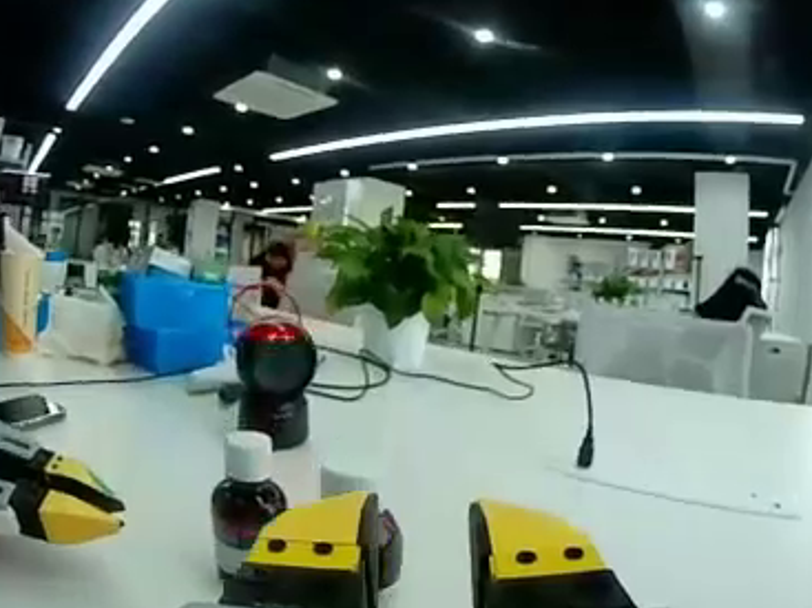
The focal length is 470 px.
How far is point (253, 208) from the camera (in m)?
5.032
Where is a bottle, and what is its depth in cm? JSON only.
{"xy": [248, 498], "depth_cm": 22.7}
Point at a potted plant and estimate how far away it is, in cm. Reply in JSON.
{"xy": [401, 270], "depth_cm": 91.0}
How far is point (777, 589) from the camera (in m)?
0.214
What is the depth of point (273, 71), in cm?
360.9
